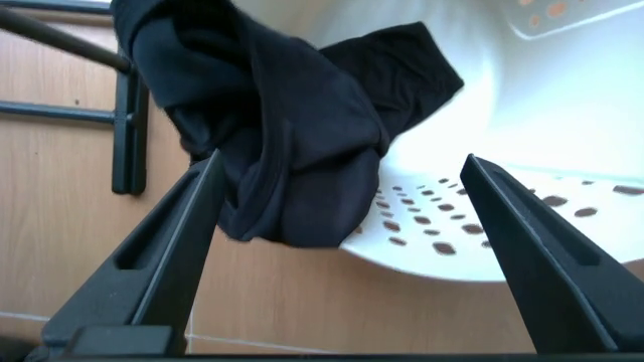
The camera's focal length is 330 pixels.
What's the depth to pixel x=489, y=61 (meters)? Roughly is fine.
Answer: 0.46 m.
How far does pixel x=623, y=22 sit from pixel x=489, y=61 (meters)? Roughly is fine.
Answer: 0.15 m.
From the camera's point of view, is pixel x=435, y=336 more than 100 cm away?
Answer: No.
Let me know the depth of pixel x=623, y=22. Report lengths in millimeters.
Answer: 317 mm.
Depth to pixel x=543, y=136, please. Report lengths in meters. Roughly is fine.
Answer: 0.37 m.
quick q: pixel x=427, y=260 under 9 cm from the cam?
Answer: No.
